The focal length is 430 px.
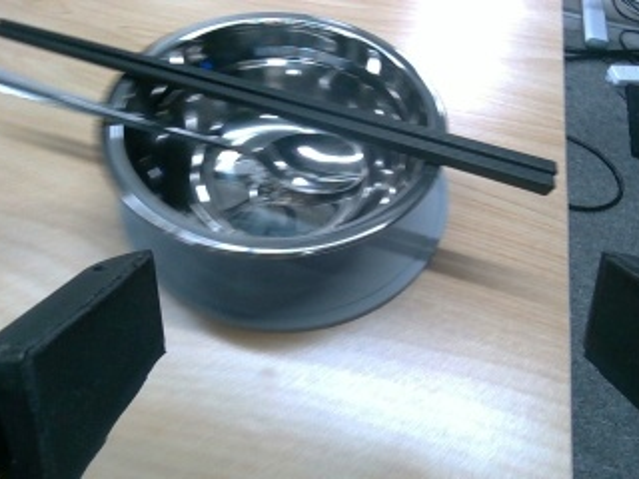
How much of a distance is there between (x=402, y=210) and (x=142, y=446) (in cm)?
12.3

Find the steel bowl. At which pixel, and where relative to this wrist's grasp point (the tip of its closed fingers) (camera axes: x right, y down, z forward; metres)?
(274, 170), offset (-0.034, -0.041, 0.096)

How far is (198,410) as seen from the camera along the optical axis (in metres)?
0.160

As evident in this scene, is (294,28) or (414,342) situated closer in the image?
(414,342)

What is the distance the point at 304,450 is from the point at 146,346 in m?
0.093

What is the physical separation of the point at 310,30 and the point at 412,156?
0.093 meters

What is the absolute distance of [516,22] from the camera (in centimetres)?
31.0

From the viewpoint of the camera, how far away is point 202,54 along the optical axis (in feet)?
0.668

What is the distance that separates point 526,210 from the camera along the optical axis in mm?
216

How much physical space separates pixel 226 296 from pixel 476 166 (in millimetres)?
110

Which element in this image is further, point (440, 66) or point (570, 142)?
point (570, 142)

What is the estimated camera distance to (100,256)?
192 mm

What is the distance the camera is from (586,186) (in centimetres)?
105.9

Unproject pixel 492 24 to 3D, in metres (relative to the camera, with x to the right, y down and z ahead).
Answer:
(0.124, -0.154, 0.307)

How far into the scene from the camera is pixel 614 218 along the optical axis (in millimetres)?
1009

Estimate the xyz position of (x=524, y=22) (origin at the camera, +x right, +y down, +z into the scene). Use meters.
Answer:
(0.150, -0.159, 0.311)

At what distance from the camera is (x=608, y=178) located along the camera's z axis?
1.075 meters

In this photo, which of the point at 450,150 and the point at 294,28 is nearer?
the point at 450,150
